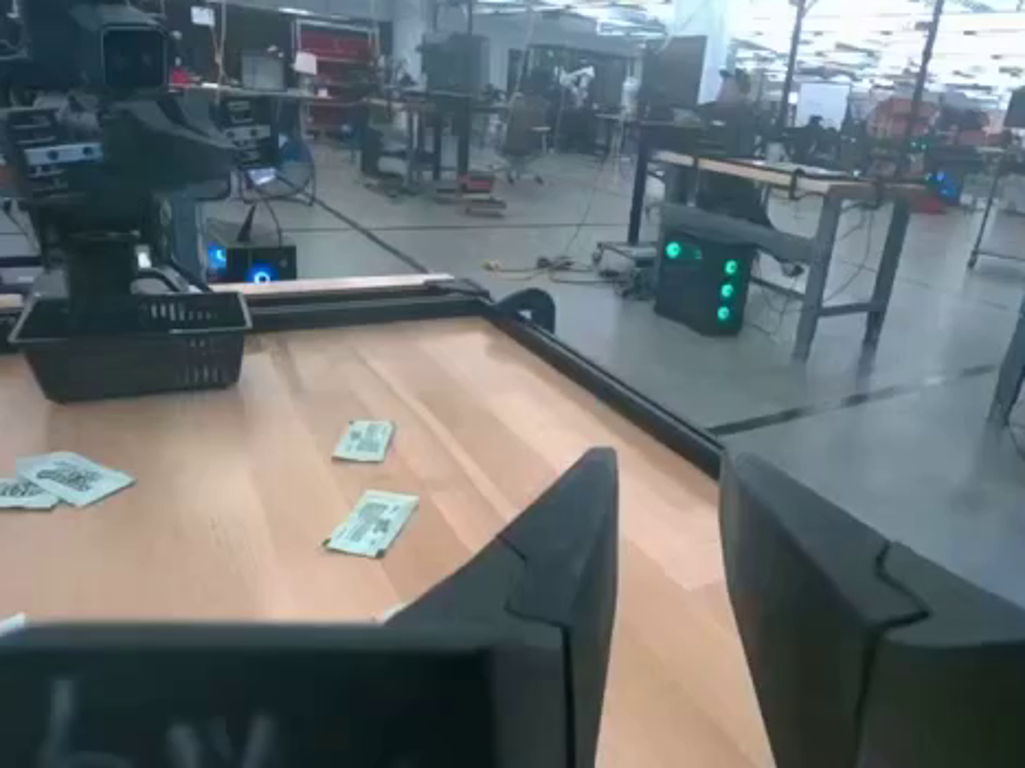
Question: Width across the shallow black slotted bin at (159, 343), please.
a. 3 in b. 1 in
Answer: a.

